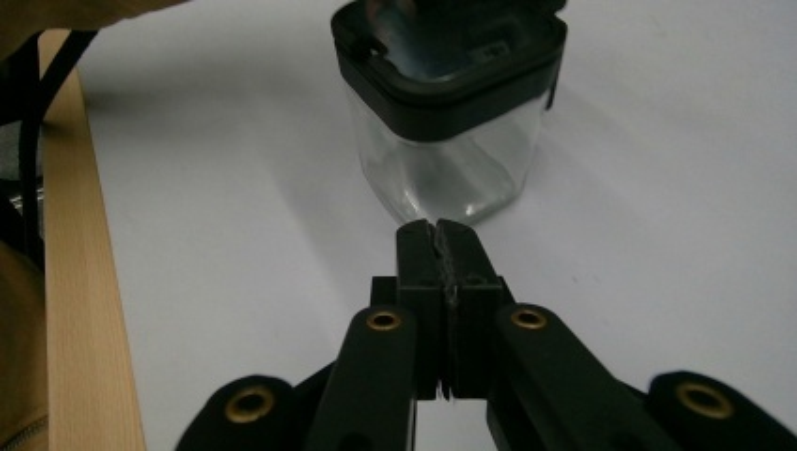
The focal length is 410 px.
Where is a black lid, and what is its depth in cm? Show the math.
Position in the image: (446, 61)
Endpoints: (341, 70), (557, 70)
Size in the image = 557 - 341 = 216 px
Physical size ≈ 8.4 cm
Depth = focal length · physical size / size in the image = 410 · 8.4 / 216 = 15.9 cm
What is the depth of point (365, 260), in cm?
19.8
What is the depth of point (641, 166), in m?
0.220
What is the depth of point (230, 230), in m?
0.215
